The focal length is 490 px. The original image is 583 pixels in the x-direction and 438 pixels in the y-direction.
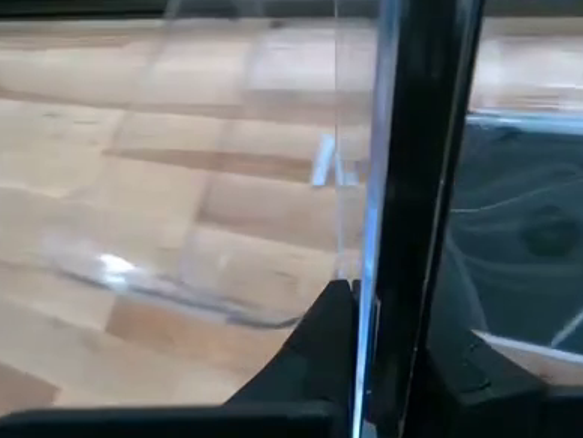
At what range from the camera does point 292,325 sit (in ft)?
1.01

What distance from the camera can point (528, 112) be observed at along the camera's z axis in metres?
0.29

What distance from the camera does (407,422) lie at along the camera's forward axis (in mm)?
72

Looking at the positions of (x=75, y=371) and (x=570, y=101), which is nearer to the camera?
(x=570, y=101)

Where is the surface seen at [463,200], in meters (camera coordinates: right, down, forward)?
(0.104, -0.011, 0.287)

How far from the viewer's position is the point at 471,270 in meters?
0.27

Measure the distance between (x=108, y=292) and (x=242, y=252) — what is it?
112mm

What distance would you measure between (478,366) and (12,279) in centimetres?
43.1

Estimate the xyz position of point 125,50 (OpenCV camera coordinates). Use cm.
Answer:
(-15.5, -15.7, 46.0)

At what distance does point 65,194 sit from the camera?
0.42m

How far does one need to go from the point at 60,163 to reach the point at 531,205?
0.38 m

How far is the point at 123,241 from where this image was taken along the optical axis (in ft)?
1.25

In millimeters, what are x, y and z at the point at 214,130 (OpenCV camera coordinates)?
(-61, -70, 387)

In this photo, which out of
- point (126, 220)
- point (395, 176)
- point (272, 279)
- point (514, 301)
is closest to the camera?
point (395, 176)

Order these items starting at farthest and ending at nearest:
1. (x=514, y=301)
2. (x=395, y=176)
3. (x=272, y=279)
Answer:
(x=272, y=279) → (x=514, y=301) → (x=395, y=176)

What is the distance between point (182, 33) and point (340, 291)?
1.318ft

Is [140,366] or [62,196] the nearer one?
[140,366]

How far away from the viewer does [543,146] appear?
0.28 m

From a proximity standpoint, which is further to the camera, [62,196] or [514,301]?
[62,196]

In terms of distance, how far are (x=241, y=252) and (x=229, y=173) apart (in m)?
0.06

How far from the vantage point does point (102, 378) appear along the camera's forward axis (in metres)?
0.34

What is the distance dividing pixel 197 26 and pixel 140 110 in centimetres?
9.2

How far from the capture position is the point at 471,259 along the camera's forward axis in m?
0.27
